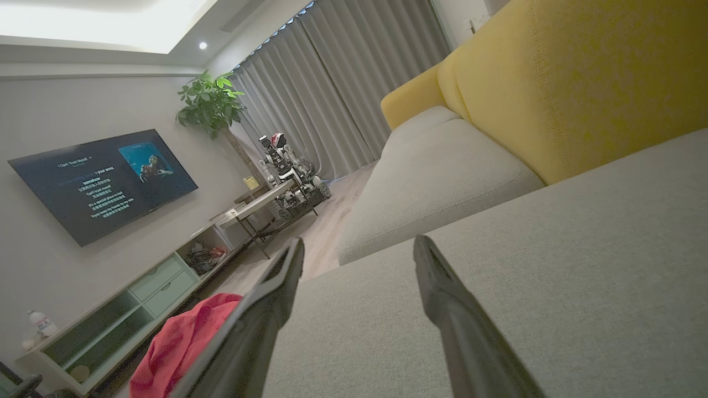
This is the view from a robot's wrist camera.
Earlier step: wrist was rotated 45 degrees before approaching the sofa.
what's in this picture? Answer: A tilted view of a living room from a gripper over a grey and yellow sofa, with a red cloth, a wall-mounted screen, a low cabinet, a plant and closed curtains.
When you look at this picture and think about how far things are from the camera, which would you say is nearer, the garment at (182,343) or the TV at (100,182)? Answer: the garment
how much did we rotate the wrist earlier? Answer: The wrist was rotated 45 degrees.
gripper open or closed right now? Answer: The gripper is open, with a clear gap between its two fingers.
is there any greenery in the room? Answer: Yes, there's a tall leafy plant in the corner near the curtains.
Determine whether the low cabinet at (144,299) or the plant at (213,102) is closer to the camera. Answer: the low cabinet
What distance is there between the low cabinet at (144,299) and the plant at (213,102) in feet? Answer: 7.8 feet
